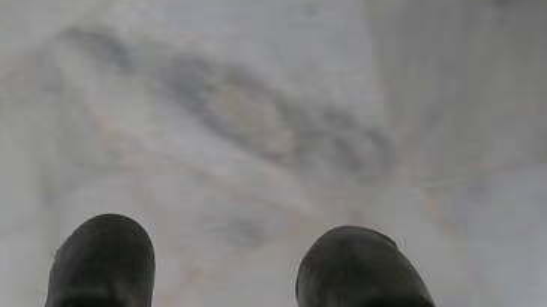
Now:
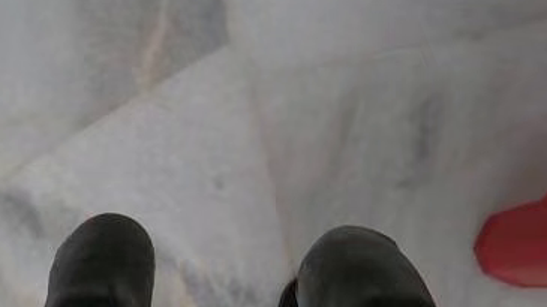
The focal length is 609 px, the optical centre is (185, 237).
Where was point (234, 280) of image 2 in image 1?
[329, 105]
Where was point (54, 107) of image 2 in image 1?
out of view
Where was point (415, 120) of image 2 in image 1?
out of view
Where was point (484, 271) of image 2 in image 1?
out of view
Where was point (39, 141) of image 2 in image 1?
out of view
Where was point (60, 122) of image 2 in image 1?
out of view
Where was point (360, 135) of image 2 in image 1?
out of view
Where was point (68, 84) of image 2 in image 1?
out of view
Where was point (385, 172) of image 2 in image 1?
out of view
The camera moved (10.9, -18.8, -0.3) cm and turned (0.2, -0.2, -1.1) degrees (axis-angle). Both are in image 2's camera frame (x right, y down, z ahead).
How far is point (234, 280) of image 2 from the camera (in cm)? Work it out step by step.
Same point in image 1: (329, 105)
Lens distortion: small
Without the rotation = (329, 105) rotated by (-0.2, 0.2, 1.1) degrees = (334, 110)
Parallax in y = 110 − 280 = -170 px
Pixels from centre = 110 − 237 = -127 px
Depth = (focal length × move down − pixels from centre × move ahead) / parallax = (609 × (-18.8) − (-127) × (-0.3)) / (-170) = (-11449.2 − 38.1) / (-170) = -11487.3 / (-170) = 67.6 cm
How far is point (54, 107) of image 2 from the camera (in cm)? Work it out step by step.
Same point in image 1: out of view, so can't triangulate
Depth by eye ≈ 70.7 cm
